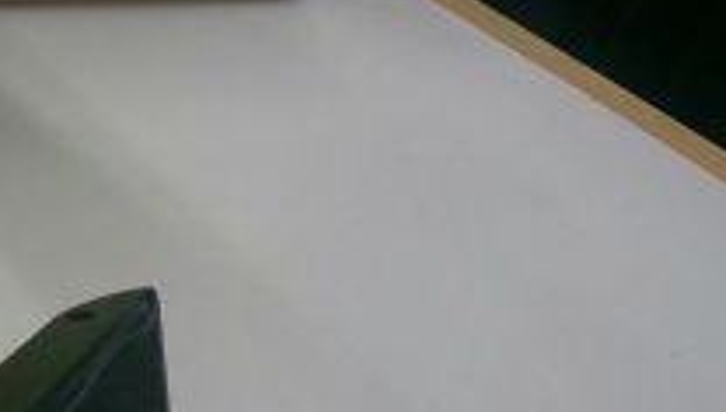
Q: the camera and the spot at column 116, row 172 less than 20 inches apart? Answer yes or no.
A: Yes.
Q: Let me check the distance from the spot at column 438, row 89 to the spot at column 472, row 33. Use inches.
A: 3.9
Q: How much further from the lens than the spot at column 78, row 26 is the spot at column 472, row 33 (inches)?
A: 5.1
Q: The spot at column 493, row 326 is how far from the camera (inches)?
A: 10.3
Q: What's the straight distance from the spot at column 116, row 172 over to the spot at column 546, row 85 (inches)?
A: 10.6
